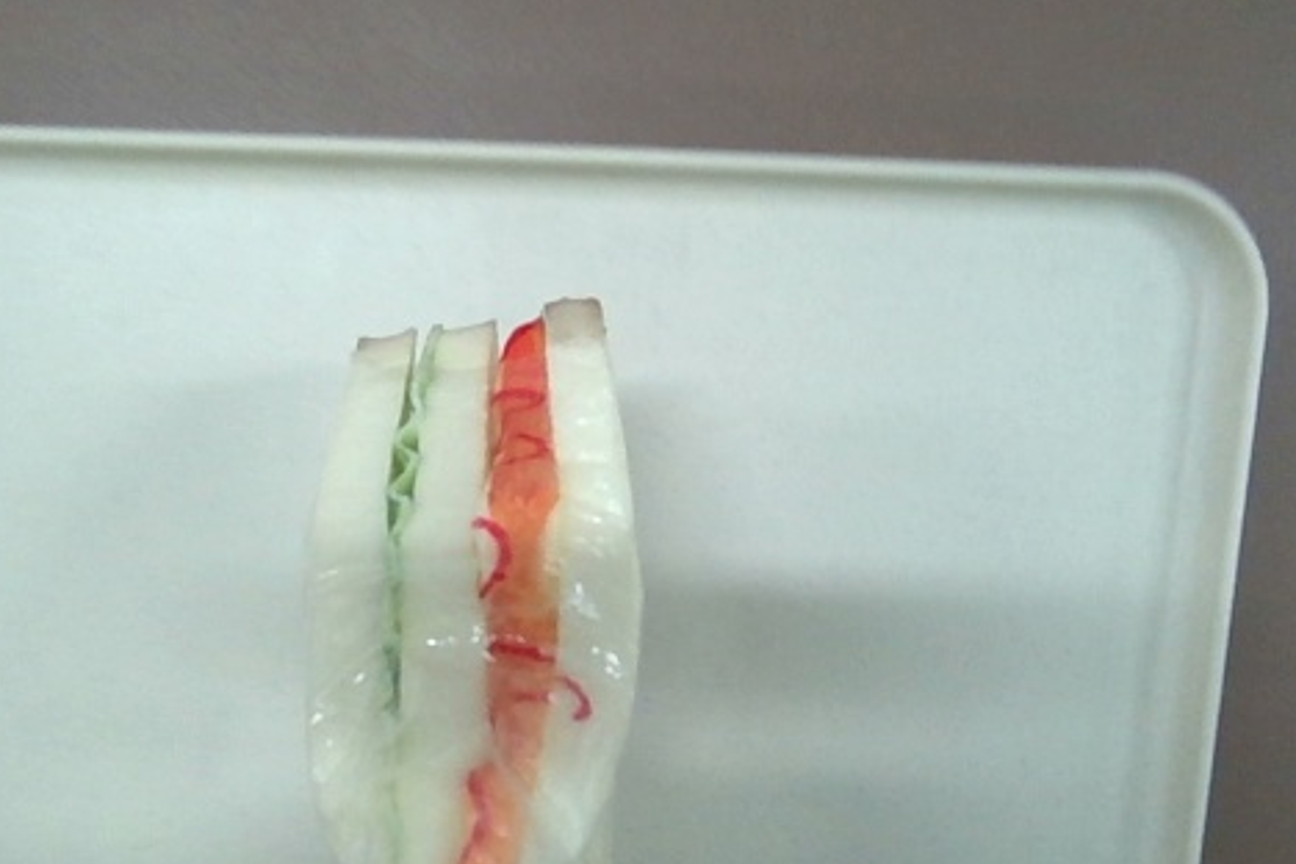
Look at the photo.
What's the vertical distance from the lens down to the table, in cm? 27.3
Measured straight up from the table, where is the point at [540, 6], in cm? 0.0
